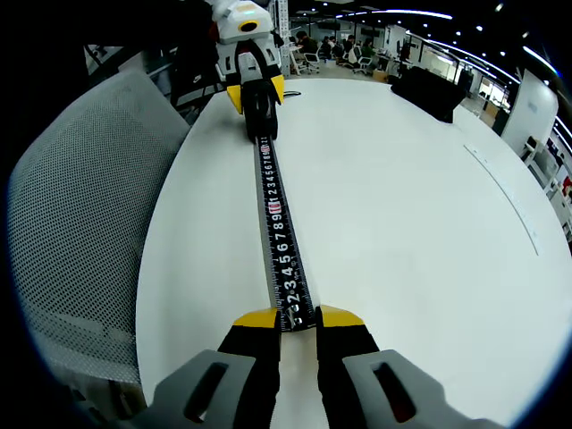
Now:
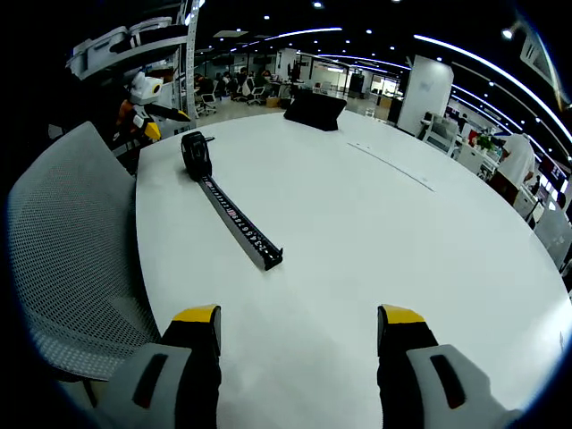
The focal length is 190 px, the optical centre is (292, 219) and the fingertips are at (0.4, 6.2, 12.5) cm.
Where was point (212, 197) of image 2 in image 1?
[261, 171]
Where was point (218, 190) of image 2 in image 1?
[273, 163]
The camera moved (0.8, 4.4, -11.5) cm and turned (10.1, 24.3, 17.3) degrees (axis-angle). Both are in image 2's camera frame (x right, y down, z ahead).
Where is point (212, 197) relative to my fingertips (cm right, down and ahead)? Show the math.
Same point in image 1: (261, 171)
Lens distortion: too large to triangulate
Depth by eye ≈ 29.1 cm
Right of the camera ≈ -13.2 cm
Down from the camera ≈ -3.8 cm
Offset = (right, down, depth) - fingertips = (-13.2, -3.8, 29.1) - (0.4, 6.2, 12.5) = (-13.6, -10.0, 16.6) cm
Is that point where the fingertips would close? no
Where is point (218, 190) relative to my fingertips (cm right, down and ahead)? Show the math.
Same point in image 1: (273, 163)
Lens distortion: too large to triangulate
Depth by eye ≈ 30.0 cm
Right of the camera ≈ -12.5 cm
Down from the camera ≈ -4.9 cm
Offset = (right, down, depth) - fingertips = (-12.5, -4.9, 30.0) - (0.4, 6.2, 12.5) = (-12.9, -11.1, 17.5) cm
Is that point where the fingertips would close? no
